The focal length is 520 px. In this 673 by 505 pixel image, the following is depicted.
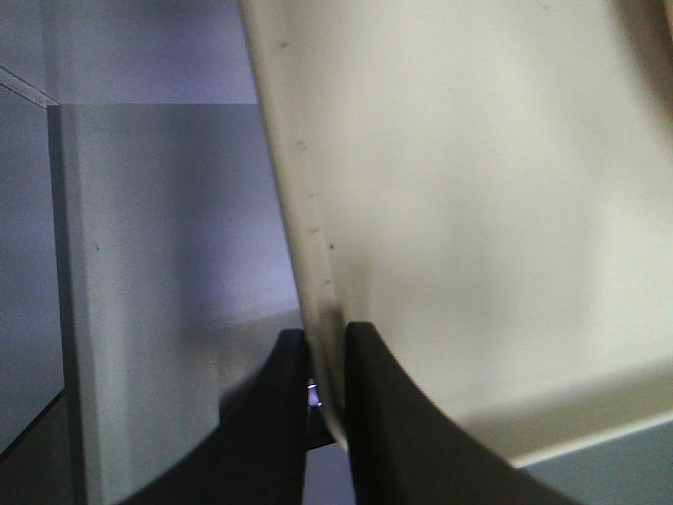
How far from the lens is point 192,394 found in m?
1.006

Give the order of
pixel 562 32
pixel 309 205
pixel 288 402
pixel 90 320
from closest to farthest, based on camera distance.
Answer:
pixel 288 402 < pixel 309 205 < pixel 562 32 < pixel 90 320

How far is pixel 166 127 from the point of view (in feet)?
3.174

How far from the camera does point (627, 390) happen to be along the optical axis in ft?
0.504

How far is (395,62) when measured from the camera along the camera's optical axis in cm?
15.2

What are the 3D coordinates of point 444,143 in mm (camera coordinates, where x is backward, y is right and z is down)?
(-151, 35, -25)

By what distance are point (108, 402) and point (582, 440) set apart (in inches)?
39.20

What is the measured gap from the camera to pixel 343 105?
14.9 cm

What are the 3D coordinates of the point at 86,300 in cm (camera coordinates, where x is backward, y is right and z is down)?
(-95.4, -42.7, 12.8)

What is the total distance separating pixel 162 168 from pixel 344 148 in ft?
2.907

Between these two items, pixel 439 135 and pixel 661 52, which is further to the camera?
pixel 661 52

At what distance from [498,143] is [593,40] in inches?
1.99

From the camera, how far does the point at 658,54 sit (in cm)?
17.4

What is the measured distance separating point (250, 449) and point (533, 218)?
117 millimetres

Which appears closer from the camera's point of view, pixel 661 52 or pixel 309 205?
pixel 309 205

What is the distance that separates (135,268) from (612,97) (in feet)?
3.005

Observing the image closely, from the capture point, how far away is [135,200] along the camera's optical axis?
0.964 m

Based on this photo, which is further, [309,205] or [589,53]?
[589,53]

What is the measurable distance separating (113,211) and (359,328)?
933 millimetres

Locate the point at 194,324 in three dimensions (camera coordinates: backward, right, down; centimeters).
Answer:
(-98.5, -24.1, 17.8)

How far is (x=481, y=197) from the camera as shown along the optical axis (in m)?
0.152

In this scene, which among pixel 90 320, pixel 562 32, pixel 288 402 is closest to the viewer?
pixel 288 402

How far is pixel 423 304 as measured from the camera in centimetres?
14.5
